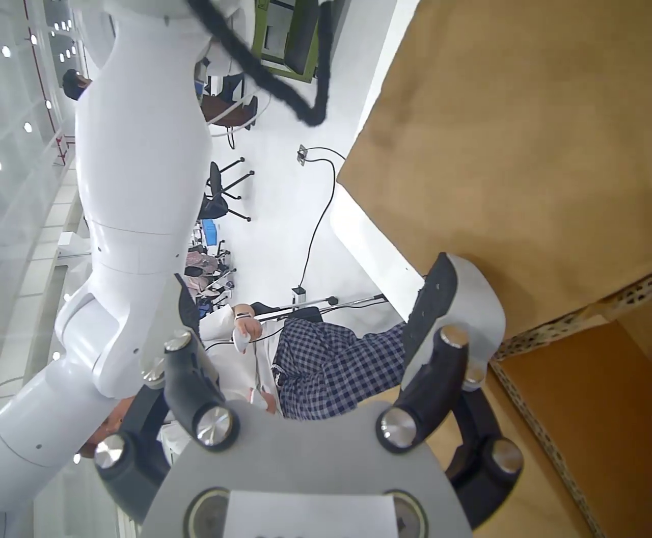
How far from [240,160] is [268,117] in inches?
33.71

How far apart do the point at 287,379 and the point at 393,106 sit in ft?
2.844

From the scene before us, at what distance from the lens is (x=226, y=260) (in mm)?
4169

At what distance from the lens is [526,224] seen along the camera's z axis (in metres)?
0.081

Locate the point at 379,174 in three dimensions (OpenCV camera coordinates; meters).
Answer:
(0.035, -0.047, 0.135)

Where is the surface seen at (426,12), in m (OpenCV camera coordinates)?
(0.045, -0.101, 0.090)

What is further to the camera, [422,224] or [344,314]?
[344,314]

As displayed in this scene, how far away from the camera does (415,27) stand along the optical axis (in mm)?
96

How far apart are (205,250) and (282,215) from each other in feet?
9.039

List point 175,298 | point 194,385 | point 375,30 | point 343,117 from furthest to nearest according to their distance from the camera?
point 343,117 > point 375,30 > point 175,298 > point 194,385

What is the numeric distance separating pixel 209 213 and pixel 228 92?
130.3cm

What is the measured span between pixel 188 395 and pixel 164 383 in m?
0.012

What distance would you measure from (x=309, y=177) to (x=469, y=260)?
1.766 metres

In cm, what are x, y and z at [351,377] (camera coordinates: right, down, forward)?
(9.0, 31.8, 63.3)

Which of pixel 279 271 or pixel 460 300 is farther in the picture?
pixel 279 271

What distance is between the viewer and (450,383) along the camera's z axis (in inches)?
2.47

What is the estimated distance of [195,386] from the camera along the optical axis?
68mm

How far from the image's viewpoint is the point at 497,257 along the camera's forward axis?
92 millimetres

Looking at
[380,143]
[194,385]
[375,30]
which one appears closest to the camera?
[194,385]

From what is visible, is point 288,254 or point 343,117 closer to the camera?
point 343,117

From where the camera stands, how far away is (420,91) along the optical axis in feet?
0.335

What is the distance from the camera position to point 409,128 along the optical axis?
0.111 m

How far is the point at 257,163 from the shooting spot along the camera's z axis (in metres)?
2.524
